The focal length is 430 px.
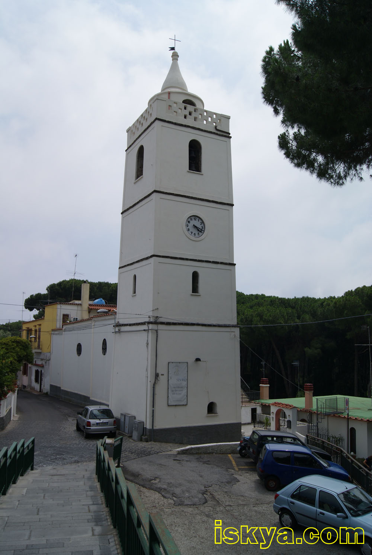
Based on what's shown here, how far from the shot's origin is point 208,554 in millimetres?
8062

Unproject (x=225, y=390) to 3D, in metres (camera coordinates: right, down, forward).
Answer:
(1.80, 5.20, 19.75)

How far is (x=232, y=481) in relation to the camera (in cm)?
1317

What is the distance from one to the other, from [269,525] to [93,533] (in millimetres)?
5235

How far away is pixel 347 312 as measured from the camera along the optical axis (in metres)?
41.5

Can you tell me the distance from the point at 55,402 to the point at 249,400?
15146 mm

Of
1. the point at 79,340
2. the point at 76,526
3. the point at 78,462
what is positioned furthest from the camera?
the point at 79,340

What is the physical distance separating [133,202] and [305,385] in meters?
16.4

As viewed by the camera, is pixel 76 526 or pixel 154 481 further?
pixel 154 481

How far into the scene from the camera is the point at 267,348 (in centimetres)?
5034

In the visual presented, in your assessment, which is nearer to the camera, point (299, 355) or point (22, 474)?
point (22, 474)

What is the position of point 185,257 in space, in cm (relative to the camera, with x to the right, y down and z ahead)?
(-1, -93, 1998)

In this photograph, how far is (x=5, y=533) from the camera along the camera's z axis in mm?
6234

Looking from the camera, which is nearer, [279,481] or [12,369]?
[279,481]

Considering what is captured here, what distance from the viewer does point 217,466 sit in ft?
49.2

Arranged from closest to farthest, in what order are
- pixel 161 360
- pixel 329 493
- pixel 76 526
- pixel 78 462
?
1. pixel 76 526
2. pixel 329 493
3. pixel 78 462
4. pixel 161 360

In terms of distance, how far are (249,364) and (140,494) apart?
150ft

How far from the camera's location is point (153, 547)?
3949 millimetres

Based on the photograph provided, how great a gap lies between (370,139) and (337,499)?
8.80 metres

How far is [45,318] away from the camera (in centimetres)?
4322

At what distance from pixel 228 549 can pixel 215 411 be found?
36.5ft

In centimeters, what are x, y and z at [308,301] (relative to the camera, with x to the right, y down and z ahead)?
(1358, 262, 4762)

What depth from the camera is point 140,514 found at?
5000 millimetres
